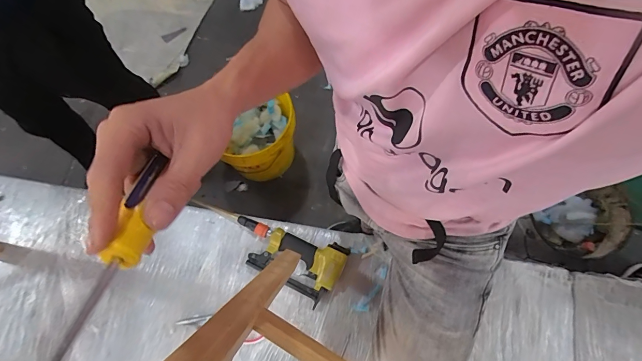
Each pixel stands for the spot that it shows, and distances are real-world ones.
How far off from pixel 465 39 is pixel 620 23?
2.72 inches

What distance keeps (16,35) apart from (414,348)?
2.962 ft

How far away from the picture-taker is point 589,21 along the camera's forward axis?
5.93 inches

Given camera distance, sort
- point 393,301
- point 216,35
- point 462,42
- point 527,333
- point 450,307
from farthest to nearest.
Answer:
point 216,35, point 527,333, point 393,301, point 450,307, point 462,42

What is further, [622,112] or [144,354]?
[144,354]

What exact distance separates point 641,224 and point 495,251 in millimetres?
820

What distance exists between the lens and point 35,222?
2.779ft

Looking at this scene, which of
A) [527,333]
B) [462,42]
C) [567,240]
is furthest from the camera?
[567,240]

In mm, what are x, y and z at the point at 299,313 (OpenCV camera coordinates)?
(-45, 281, 775)

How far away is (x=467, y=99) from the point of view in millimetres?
218

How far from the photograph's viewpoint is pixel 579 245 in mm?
1140

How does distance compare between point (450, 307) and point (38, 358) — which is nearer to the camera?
point (450, 307)

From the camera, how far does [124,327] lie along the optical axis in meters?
0.766

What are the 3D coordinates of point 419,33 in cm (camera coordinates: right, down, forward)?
(5.7, -8.5, 21.1)

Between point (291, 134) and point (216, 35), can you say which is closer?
point (291, 134)

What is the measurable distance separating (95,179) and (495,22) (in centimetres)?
23.3

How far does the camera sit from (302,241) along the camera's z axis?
31.20 inches

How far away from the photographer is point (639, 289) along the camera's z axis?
755 mm

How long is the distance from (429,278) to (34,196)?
913 millimetres

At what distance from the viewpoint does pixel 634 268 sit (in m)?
1.352

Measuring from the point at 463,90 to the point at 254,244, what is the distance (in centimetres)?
67.3

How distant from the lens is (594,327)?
2.410ft

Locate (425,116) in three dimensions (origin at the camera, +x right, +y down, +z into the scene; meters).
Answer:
(0.075, -0.046, 0.262)
